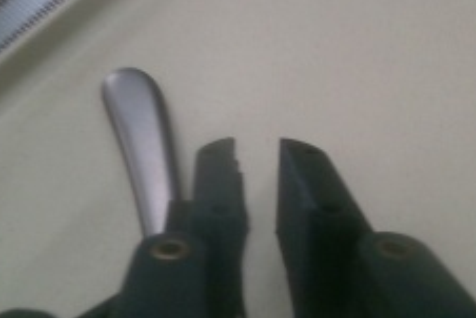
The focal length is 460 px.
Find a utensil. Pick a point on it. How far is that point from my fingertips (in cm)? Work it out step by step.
Where the fingertips would meet: pixel (251, 180), depth ≈ 11.4 cm
Utensil: pixel (142, 135), depth ≈ 14.5 cm
Forward = object depth − fingertip depth = 14.5 − 11.4 = 3.1 cm
Right of the fingertips ≈ -3.2 cm
Down from the fingertips ≈ -1.2 cm
Total distance = √(forward² + right² + down²) = √(3.1² + (-3.2)² + (-1.2)²) = 4.6 cm
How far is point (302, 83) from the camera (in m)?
0.156
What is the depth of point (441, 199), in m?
0.141
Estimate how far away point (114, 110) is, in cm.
14.8
